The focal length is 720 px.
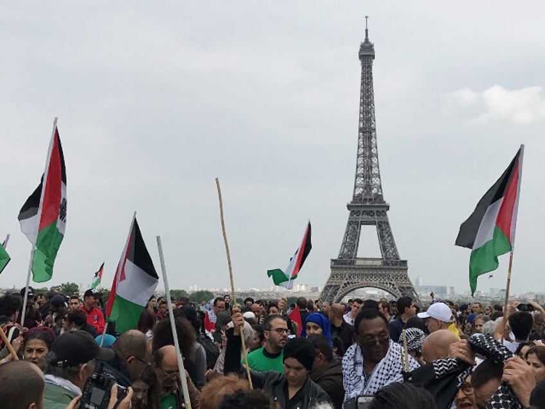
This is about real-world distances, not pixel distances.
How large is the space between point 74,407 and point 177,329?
2.36 meters

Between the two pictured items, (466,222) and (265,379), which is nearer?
(265,379)

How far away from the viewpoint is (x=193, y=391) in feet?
17.0

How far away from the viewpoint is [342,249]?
67750mm

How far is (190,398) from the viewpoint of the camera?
5098mm

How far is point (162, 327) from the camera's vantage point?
6254mm

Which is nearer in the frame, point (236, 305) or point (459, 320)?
point (236, 305)

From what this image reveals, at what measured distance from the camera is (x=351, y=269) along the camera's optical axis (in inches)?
2633

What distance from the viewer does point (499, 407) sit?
3.43 meters

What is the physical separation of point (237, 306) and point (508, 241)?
2437mm

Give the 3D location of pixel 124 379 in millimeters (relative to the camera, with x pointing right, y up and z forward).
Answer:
(-1153, -1363, 5566)

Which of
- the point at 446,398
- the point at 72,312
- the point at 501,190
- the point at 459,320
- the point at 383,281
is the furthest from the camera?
the point at 383,281

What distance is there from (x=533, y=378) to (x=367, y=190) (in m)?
68.0

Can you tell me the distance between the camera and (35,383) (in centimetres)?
345

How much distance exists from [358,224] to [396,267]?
5.79 meters

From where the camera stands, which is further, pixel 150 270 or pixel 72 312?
pixel 72 312

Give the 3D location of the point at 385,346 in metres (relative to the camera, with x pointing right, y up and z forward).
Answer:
(0.82, -1.03, 5.19)

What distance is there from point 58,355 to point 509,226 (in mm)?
3886

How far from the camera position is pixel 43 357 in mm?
5617

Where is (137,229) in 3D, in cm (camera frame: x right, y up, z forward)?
(-129, -24, 684)

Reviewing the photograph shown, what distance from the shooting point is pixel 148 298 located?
21.5 ft

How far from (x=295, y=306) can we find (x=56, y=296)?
3.93m

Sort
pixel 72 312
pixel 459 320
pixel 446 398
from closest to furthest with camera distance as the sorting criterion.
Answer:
pixel 446 398 → pixel 72 312 → pixel 459 320
